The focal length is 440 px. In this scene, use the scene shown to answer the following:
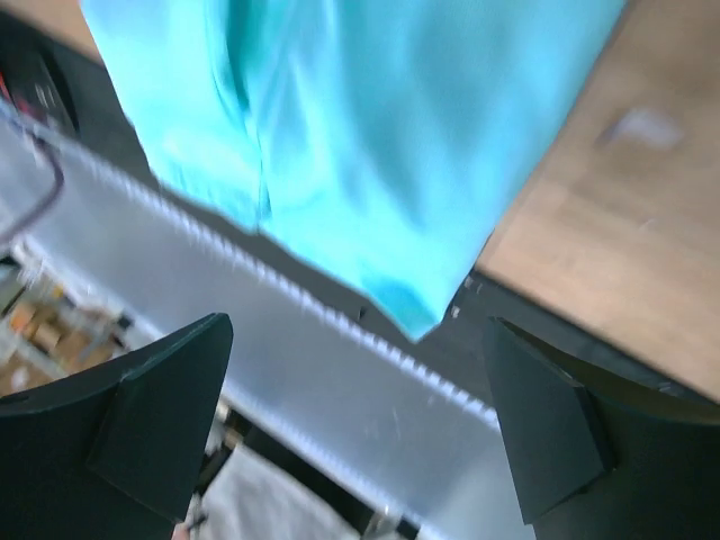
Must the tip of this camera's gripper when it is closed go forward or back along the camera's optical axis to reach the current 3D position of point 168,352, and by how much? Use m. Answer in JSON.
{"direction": "back", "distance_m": 0.045}

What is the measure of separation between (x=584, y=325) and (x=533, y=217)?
0.204 ft

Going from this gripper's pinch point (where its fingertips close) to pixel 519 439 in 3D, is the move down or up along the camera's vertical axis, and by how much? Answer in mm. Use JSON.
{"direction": "down", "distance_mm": 27}

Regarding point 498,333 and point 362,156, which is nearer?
point 498,333

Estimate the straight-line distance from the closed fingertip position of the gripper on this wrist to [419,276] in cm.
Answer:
7.0

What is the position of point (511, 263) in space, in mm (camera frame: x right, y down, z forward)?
(69, -3, 202)

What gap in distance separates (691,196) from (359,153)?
0.11 m

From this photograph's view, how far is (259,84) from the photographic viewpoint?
0.18 m

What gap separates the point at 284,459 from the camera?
0.91 meters

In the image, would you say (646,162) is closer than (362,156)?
Yes

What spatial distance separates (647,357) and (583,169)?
0.10 m

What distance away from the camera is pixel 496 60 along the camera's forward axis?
0.440 feet

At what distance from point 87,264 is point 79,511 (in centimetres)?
67.8

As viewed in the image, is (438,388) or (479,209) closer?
(479,209)

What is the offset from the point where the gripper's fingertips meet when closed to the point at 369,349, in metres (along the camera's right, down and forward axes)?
(0.009, 0.041, 0.177)

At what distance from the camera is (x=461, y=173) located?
163 mm

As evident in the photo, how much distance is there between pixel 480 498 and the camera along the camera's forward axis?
0.40 metres

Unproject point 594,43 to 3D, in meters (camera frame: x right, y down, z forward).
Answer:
(0.065, -0.063, 0.122)

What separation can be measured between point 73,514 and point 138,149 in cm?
30.0

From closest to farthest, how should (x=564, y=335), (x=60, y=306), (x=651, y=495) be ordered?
1. (x=651, y=495)
2. (x=564, y=335)
3. (x=60, y=306)

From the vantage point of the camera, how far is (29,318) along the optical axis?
3.63 metres

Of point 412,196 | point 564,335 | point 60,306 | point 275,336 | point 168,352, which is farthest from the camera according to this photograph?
point 60,306

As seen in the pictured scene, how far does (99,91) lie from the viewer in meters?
0.30

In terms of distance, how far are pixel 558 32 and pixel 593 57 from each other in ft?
0.04

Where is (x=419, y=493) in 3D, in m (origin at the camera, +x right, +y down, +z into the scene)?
(0.063, 0.245, 0.480)

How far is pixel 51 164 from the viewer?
1.373 ft

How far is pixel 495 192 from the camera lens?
6.46 inches
